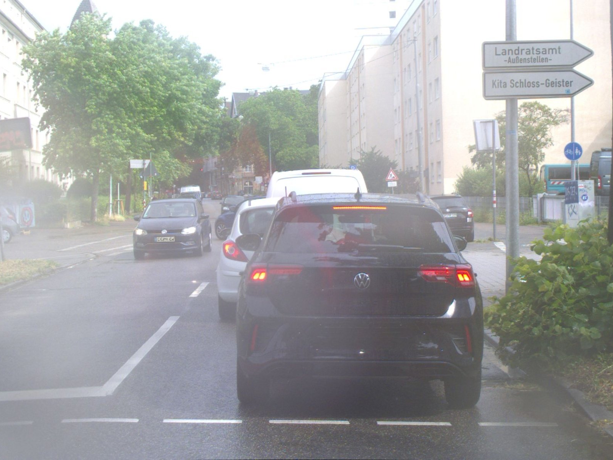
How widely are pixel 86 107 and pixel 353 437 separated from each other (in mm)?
58813

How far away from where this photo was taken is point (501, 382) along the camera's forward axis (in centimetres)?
898

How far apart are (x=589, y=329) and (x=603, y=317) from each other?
161 millimetres

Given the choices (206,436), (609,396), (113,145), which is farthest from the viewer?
(113,145)

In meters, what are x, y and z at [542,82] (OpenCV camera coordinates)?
(3.00, -1.86, 16.69)

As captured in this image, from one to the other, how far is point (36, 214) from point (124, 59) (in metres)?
12.6

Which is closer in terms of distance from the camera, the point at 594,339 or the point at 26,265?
the point at 594,339

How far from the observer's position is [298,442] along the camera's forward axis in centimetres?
873

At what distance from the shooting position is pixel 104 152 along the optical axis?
65101 mm

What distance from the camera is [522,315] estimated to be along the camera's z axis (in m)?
11.2

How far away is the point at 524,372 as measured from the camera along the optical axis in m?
10.8

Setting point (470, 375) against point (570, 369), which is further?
point (570, 369)

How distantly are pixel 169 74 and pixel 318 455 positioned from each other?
5846 centimetres

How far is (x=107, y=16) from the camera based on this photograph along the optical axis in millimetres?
66100

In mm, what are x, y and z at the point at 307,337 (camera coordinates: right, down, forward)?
(3, 727, 8972)

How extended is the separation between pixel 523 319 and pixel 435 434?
2.62m

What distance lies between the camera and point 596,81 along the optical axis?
54.4 ft

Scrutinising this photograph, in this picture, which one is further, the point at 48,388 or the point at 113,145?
the point at 113,145

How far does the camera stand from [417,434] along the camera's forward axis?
28.8 feet

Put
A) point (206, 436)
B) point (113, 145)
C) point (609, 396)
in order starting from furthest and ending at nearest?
1. point (113, 145)
2. point (609, 396)
3. point (206, 436)

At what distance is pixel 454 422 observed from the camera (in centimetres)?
886

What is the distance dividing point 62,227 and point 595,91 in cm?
4555

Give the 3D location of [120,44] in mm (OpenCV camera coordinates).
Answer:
(-9490, -9369, 66675)
